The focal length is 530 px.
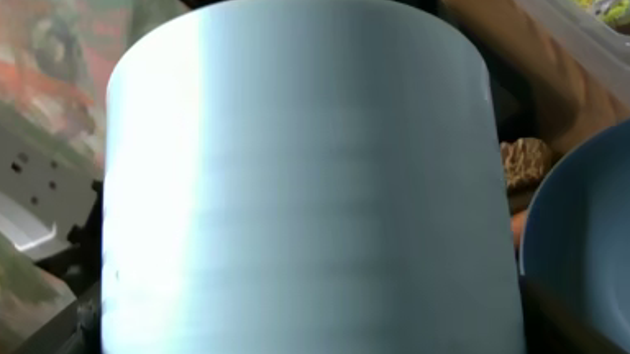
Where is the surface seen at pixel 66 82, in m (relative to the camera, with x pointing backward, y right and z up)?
(-1.004, -0.471, 0.180)

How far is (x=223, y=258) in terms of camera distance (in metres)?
0.07

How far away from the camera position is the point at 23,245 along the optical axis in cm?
40.7

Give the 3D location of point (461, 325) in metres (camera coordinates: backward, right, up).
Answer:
(-0.076, 0.020, -0.020)

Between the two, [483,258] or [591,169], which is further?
[591,169]

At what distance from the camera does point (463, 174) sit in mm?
83

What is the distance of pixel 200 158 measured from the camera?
7.6 cm

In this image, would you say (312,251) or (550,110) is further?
(550,110)

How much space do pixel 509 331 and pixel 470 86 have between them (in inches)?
1.60

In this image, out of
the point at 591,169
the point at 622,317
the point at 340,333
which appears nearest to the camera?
the point at 340,333

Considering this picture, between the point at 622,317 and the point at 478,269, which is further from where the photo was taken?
the point at 622,317

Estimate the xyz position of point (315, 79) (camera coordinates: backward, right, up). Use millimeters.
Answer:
(-75, 0, 14)

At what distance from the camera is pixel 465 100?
0.290ft

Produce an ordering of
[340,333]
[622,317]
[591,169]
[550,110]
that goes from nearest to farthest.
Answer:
[340,333] < [622,317] < [591,169] < [550,110]

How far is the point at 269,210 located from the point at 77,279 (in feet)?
1.35

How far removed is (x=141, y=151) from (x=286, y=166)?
0.98 inches

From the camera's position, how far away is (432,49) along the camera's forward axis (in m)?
0.09

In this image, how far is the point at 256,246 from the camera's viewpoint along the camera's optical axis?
0.07 metres

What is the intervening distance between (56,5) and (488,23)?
74.2cm

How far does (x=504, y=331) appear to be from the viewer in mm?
82

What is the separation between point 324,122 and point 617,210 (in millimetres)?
354

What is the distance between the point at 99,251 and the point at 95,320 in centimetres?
38.3

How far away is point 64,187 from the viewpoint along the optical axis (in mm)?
423
